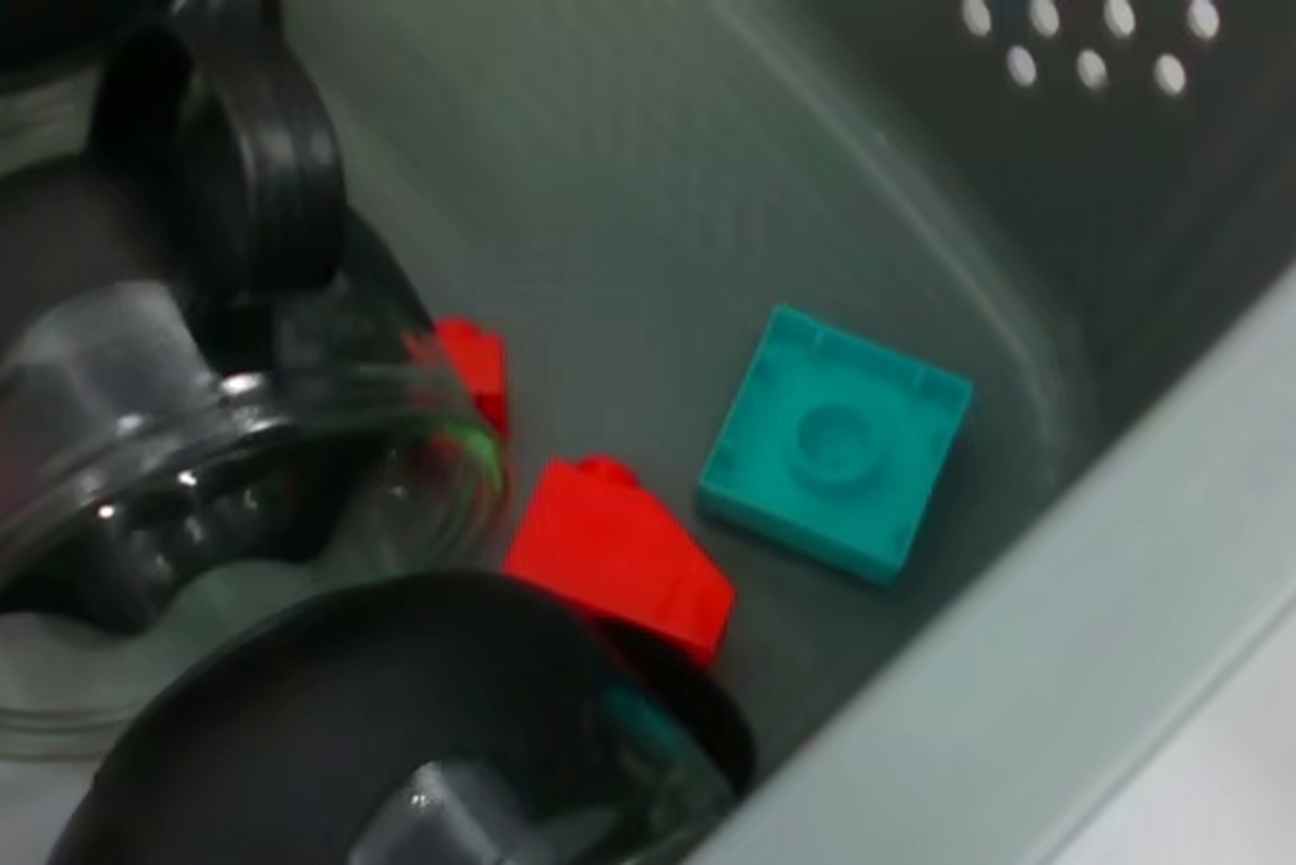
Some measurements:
<question>How wide is the teal block, for grasping purposes, in millimetres?</question>
<answer>~32 millimeters.</answer>
<question>From the storage bin at [978, 843], how far is the teal block at [840, 447], in millimetres?</question>
<answer>~169 millimeters.</answer>
<question>Given the storage bin and the teal block, return the one closer to the camera.</question>
<answer>The storage bin.</answer>
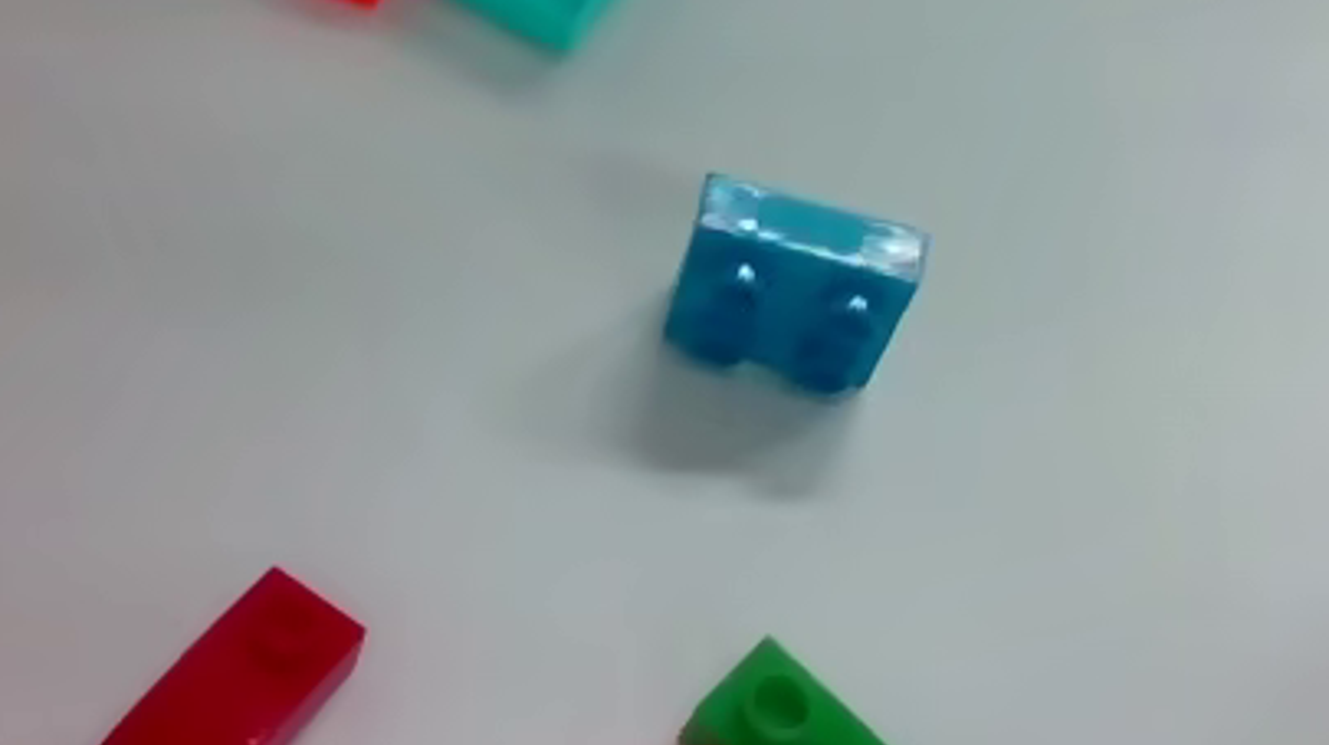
<question>How wide is the blue block, for grasping purposes, in millimetres?</question>
<answer>~31 millimeters.</answer>
